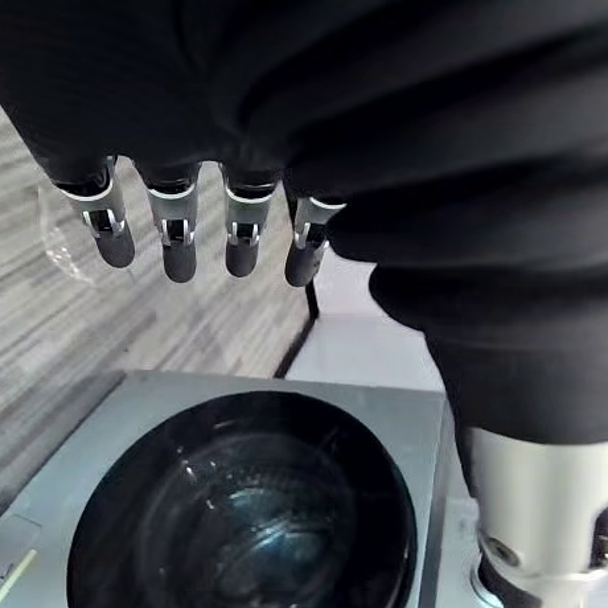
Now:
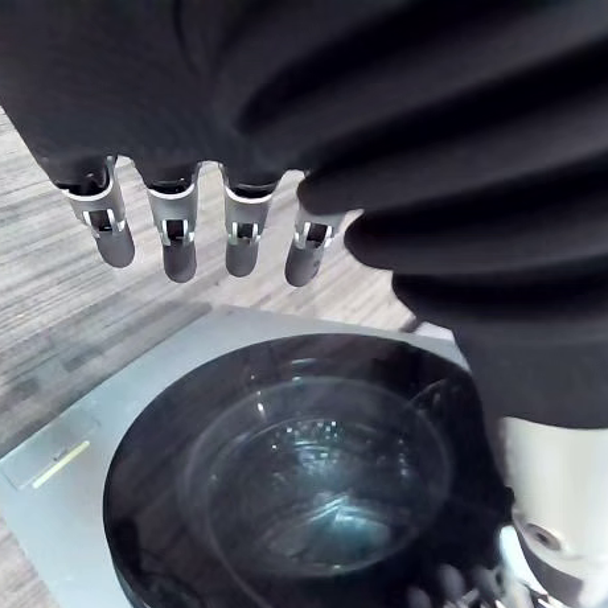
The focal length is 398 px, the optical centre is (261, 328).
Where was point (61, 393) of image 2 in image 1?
out of view
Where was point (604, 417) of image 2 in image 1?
on the gripper
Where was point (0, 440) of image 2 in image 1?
out of view
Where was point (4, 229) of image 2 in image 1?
out of view
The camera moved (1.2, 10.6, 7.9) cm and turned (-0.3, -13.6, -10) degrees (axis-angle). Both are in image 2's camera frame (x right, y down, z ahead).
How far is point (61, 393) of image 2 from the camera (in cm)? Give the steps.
In image 1: out of view, so can't triangulate
Depth ≈ 66.0 cm
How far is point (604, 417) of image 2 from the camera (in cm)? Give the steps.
In image 1: it moves with the camera, so can't triangulate
Depth ≈ 9.4 cm
